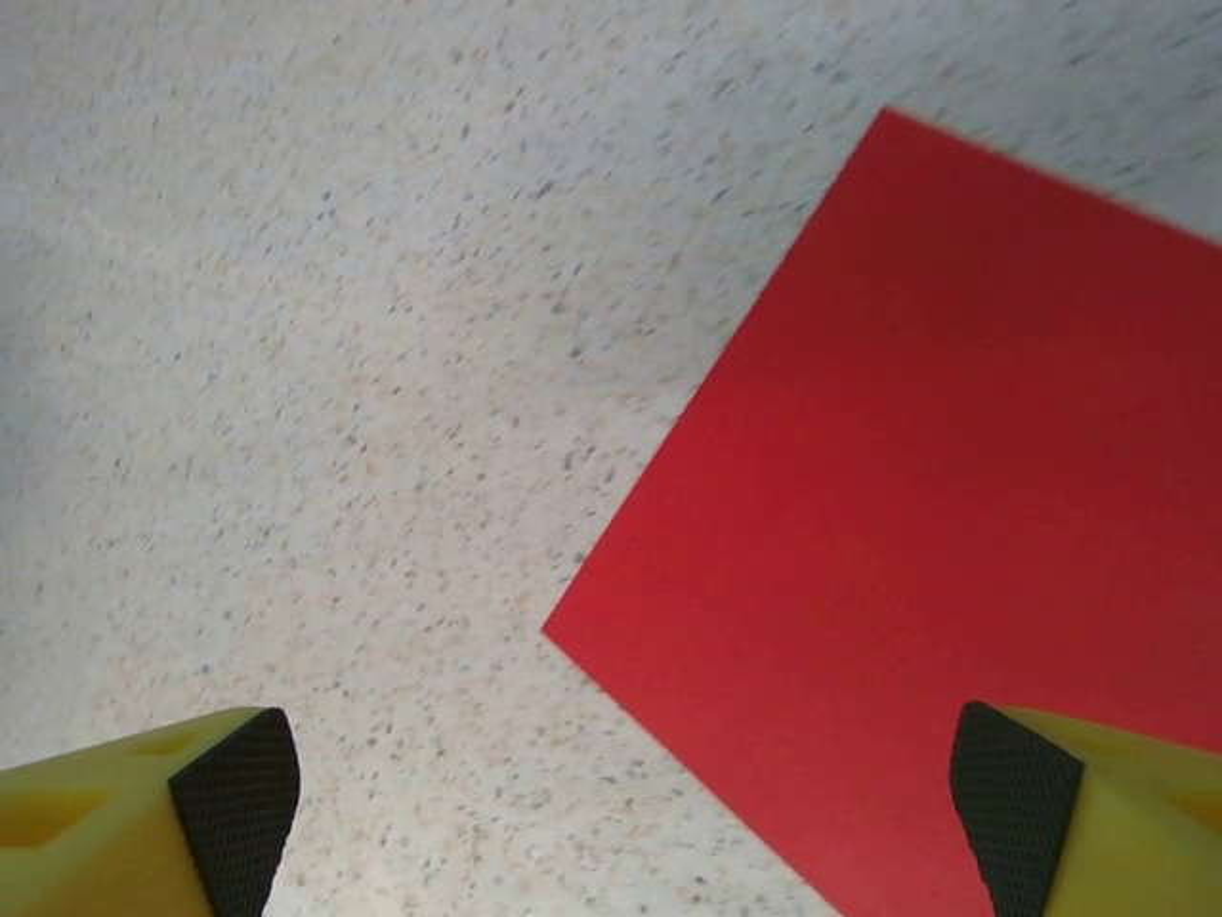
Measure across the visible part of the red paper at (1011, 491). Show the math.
True span: about 18.8 cm
Endpoints: (777, 849), (1180, 233)
Span in pixels = sqrt((1180 - 777)^2 + (849 - 233)^2) = 736 px
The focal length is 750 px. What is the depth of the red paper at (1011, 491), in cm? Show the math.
Depth = focal length * true span / span in pixels = 750 * 18.8 / 736 = 19.2 cm
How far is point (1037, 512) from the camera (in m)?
0.19
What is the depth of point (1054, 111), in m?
0.19
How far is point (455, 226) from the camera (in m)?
0.28
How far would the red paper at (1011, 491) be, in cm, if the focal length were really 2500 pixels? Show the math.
Depth = focal length * true span / span in pixels = 2500 * 18.8 / 736 = 63.9 cm
